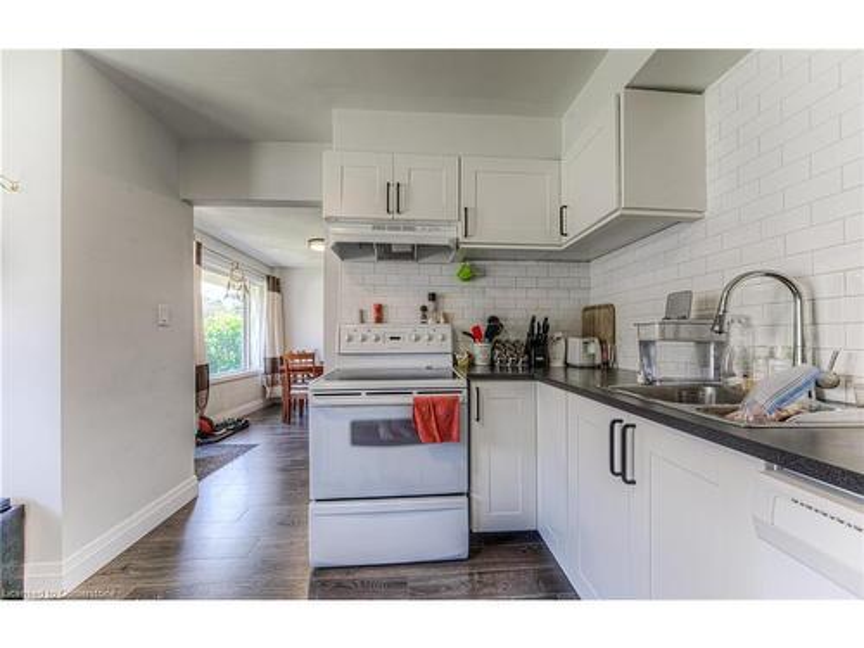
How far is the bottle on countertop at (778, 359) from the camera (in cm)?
114.9
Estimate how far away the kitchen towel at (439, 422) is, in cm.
164.6
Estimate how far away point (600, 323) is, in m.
2.23
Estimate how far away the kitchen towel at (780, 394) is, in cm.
85.4
